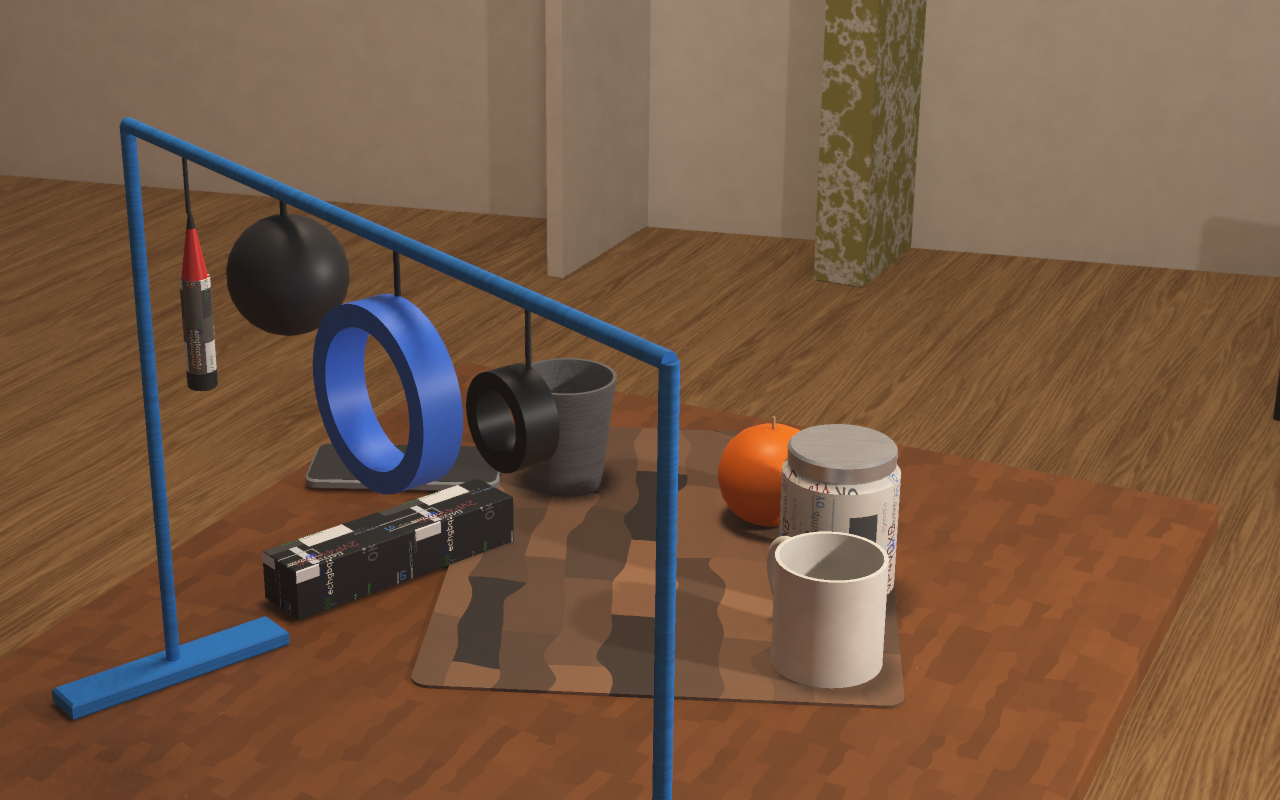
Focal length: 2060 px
Along the camera's viewing axis, the spot at (719, 200) is 4.6 m out.
Between the mug at (827, 613) and the ball at (287, 274), the lens is nearest to the ball.
The spot at (391, 14) sits 4.6 m from the camera.
Measured from the camera, the farther of the spot at (1047, 219) and the spot at (394, 512) is the spot at (1047, 219).
Relative to the camera, the box at (387, 548) sits at a depth of 1.5 m.
From the look of it, the cup at (579, 425) is 1.6 m from the camera.
